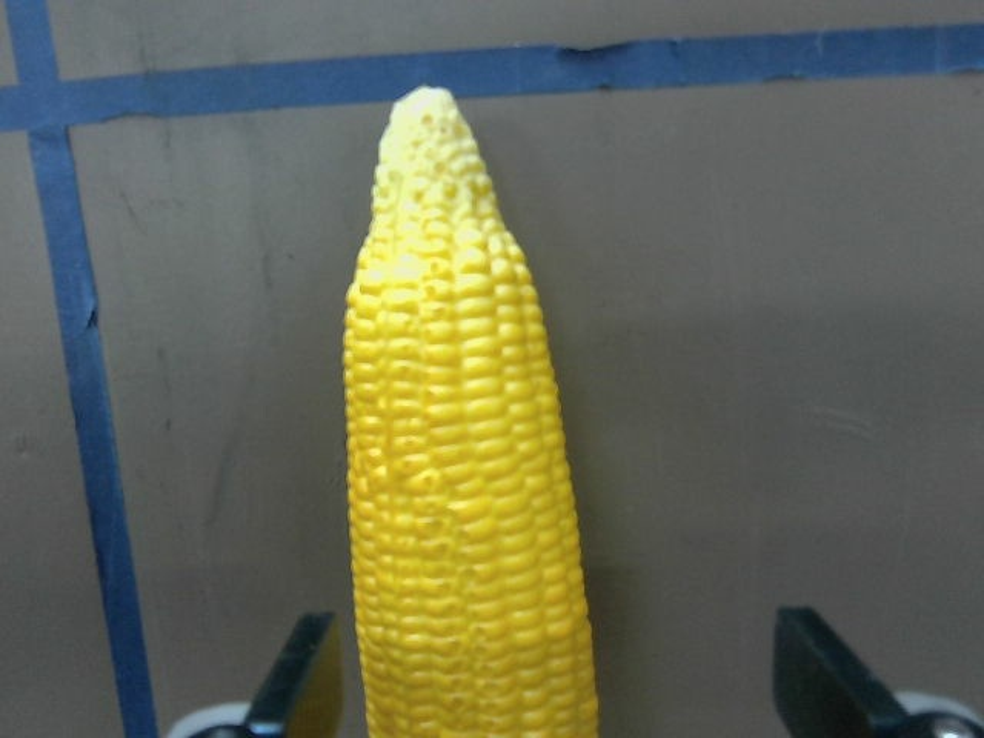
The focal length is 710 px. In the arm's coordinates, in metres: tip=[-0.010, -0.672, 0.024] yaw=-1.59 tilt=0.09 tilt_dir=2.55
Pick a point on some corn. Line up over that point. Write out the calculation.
Corn: at (462, 492)
Where the gripper would land: (551, 626)
Offset right in the picture ≈ -0.017 m
Offset up in the picture ≈ 0.040 m
Picture right, in the arm's axes = (cos(yaw), sin(yaw)) = (cos(-1.59), sin(-1.59)) = (-0.019, -1.000)
Picture up, in the arm's axes = (-sin(yaw), cos(yaw)) = (1.000, -0.019)
Move = offset right × picture right + offset up × picture up = -0.017 × (-0.019, -1.000) + 0.040 × (1.000, -0.019) = (0.040, 0.016) m
Goal = tip + move = (-0.010, -0.672) + (0.040, 0.016) = (0.030, -0.656) m
Distance to move = √(0.040² + 0.016²) = 0.043 m
Already lined up (within 0.02 m)? 0.043 ≥ 0.02, so no
